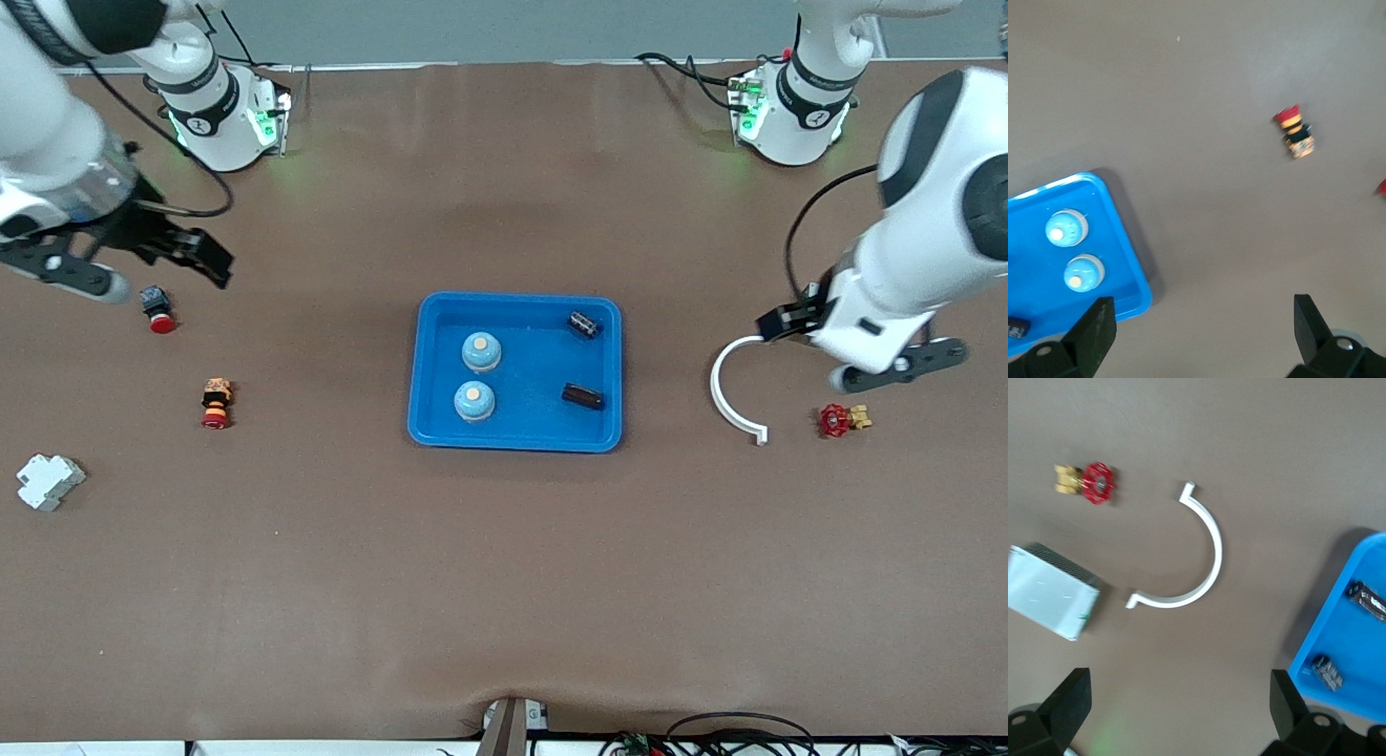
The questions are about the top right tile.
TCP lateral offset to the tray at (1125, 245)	5.9 inches left.
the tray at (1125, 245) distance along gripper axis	13.2 inches.
